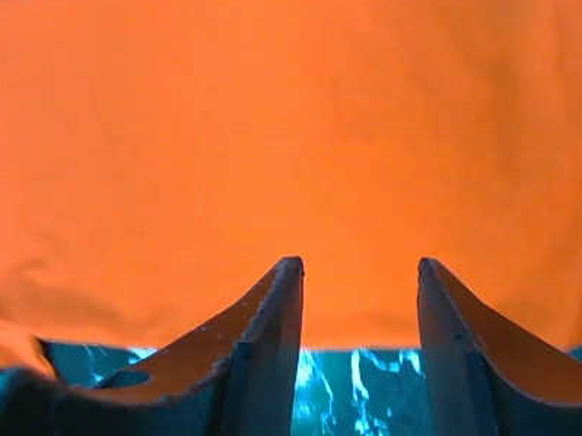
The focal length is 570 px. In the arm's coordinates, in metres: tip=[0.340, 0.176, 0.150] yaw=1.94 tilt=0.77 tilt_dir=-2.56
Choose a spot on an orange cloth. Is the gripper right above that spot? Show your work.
Orange cloth: pixel (187, 64)
Going straight down, the gripper lands at: (415, 203)
Offset right in the image ≈ -0.117 m
Offset up in the image ≈ 0.071 m
Image right, in the arm's axes = (cos(yaw), sin(yaw)) = (cos(1.94), sin(1.94)) = (-0.361, 0.933)
Image up, in the arm's axes = (-sin(yaw), cos(yaw)) = (-0.933, -0.361)
Move = offset right × image right + offset up × image up = -0.117 × (-0.361, 0.933) + 0.071 × (-0.933, -0.361) = (-0.024, -0.135) m
New position = tip + move = (0.340, 0.176) + (-0.024, -0.135) = (0.316, 0.041) m
Length of the move = √((-0.024)² + (-0.135)²) = 0.137 m
Lined up (within 0.02 m)? 0.137 ≥ 0.02, so no
